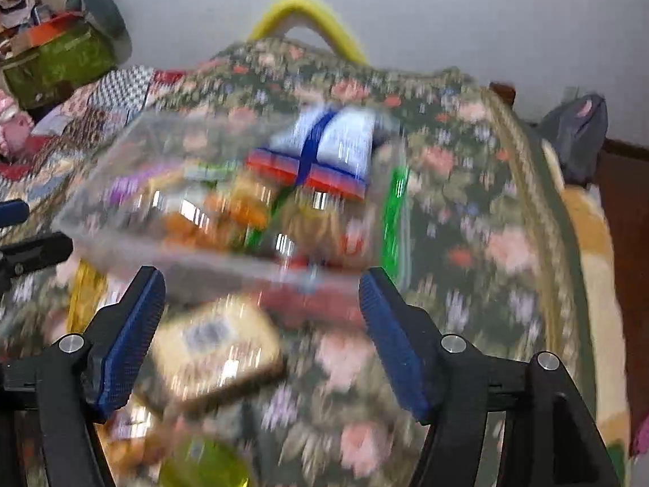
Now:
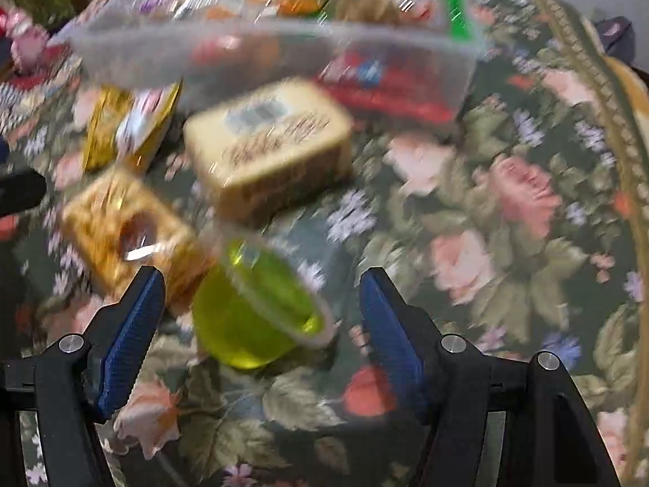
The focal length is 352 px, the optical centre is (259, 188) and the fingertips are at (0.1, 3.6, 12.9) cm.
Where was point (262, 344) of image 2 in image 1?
out of view
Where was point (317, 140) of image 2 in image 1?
[252, 363]
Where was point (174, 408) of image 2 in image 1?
out of view
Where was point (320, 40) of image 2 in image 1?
[259, 279]
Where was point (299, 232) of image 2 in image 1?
[239, 420]
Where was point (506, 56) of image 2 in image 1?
[454, 220]
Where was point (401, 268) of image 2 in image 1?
[314, 451]
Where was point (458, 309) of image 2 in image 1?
[360, 481]
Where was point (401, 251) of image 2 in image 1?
[316, 438]
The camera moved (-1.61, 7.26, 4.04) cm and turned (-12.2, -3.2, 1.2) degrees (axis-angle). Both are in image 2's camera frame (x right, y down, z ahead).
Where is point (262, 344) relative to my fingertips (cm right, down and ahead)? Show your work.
Same point in image 1: out of view, so can't triangulate
Depth by eye ≈ 11.0 cm
Right of the camera ≈ 0.1 cm
Down from the camera ≈ 5.2 cm
Offset = (right, down, depth) − fingertips = (0.1, 5.2, 11.0) − (0.1, 3.6, 12.9) = (0.0, 1.6, -1.9) cm
Between the fingers? maybe
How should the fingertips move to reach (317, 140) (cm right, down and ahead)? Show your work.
Same point in image 1: (252, 363)
Lens distortion: too large to triangulate
Depth by eye ≈ 13.9 cm
Right of the camera = (x − centre x) × depth / focal length = (317 − 259) × 13.9 / 352 = 2.3 cm
Down from the camera = (y − centre y) × depth / focal length = (140 − 188) × 13.9 / 352 = -1.9 cm
Offset = (right, down, depth) − fingertips = (2.3, -1.9, 13.9) − (0.1, 3.6, 12.9) = (2.2, -5.5, 1.0) cm
Between the fingers? no
